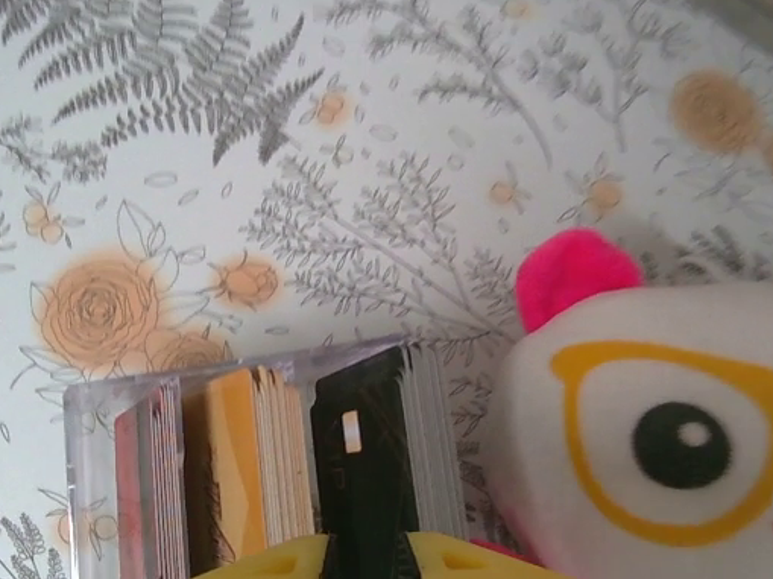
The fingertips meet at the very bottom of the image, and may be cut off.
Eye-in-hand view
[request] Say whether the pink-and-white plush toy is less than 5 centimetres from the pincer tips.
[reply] no
